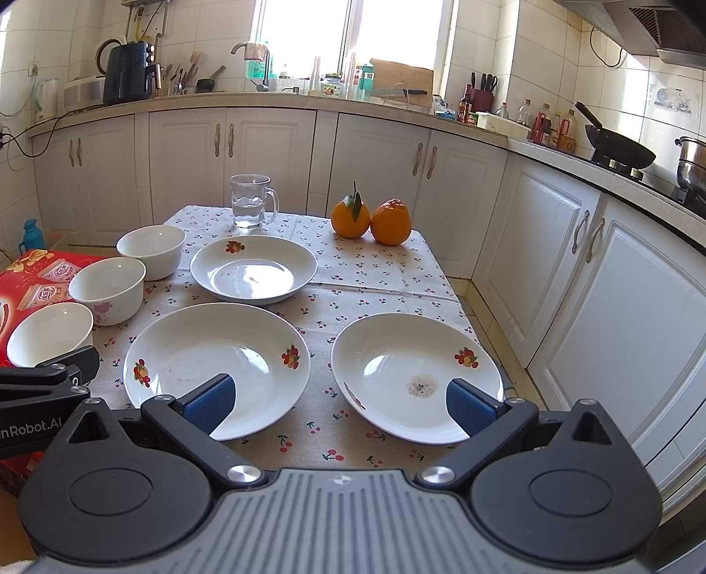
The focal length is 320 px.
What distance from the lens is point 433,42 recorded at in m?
1.390

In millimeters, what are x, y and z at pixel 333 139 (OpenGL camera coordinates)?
(-34, 658, -1211)

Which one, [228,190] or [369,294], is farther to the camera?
[228,190]

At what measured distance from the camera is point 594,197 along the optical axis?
712 mm

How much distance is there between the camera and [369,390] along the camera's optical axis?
323 millimetres

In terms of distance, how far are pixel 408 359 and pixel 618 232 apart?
0.772 m

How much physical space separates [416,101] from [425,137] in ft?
1.463

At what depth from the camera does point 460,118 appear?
147.9 centimetres

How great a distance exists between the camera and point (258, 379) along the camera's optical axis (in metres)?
0.318

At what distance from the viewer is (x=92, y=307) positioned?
11.61 inches

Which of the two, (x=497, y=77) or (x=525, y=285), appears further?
(x=497, y=77)

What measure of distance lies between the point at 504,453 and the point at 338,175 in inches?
53.36

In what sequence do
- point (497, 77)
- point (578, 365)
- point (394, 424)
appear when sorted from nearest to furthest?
point (394, 424)
point (578, 365)
point (497, 77)

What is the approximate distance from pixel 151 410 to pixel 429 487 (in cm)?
7.1

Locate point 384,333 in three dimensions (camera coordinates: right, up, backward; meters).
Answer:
(0.049, -0.034, -0.378)

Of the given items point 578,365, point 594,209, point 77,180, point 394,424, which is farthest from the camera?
point 77,180

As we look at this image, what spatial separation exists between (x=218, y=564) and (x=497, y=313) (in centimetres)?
143.8

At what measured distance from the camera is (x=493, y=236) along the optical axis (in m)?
1.380

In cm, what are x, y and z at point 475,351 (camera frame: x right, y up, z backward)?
(15.5, -5.6, -35.8)

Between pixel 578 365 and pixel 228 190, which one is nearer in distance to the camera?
pixel 578 365

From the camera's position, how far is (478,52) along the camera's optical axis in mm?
1333

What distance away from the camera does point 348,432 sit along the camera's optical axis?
0.280 m

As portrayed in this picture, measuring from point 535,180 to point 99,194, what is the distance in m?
1.970
